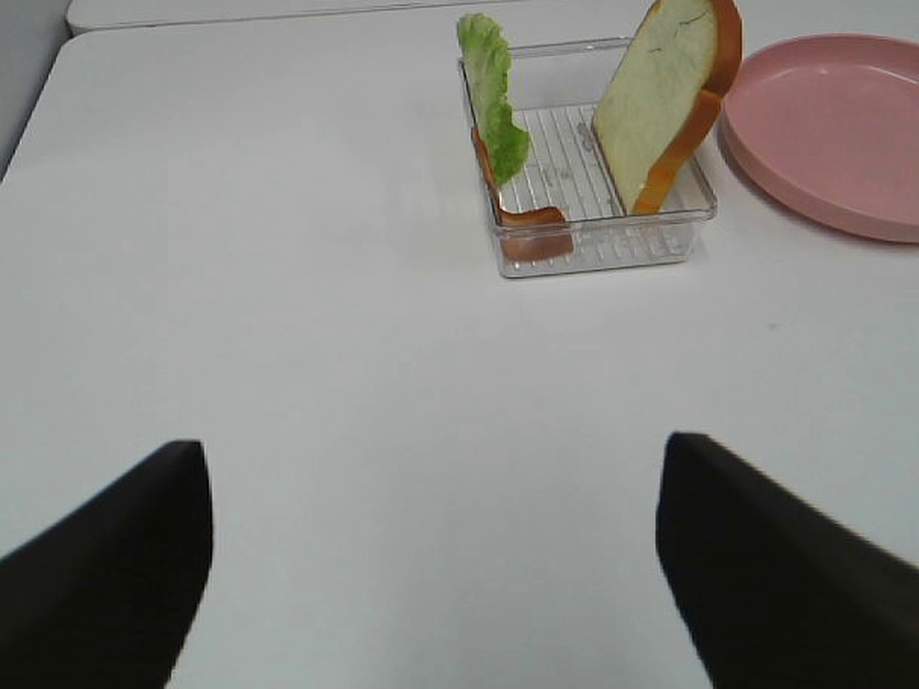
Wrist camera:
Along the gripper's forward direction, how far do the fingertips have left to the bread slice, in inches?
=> 14.8in
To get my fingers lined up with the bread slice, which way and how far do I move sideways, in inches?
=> Right by 5.8in
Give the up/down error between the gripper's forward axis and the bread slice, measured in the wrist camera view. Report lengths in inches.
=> Up by 0.5in
